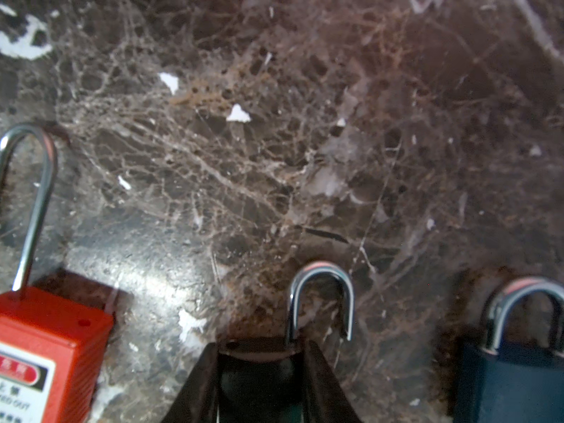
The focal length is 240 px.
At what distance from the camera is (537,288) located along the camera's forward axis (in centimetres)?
9.1

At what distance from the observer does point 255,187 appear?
9.1 cm

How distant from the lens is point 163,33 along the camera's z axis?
85 mm

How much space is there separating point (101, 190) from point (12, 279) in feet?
0.171

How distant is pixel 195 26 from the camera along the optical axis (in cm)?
8.6

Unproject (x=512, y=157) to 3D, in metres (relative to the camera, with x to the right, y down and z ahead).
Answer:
(0.085, -0.019, 0.098)

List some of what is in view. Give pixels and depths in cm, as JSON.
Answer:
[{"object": "dark blue padlock", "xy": [522, 381], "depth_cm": 8.9}, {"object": "red padlock", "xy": [28, 359], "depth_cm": 6.8}, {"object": "black padlock", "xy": [257, 366], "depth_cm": 7.7}]

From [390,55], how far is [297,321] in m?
0.099

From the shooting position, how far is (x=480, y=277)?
0.330 ft

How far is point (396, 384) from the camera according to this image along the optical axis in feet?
0.330

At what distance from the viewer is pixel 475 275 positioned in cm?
10.0

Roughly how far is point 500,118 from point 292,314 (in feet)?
0.337

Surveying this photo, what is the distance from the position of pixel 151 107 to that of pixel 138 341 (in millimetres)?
88

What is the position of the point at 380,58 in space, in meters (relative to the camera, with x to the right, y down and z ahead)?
(0.035, -0.052, 0.092)

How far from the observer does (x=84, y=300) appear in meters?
0.088
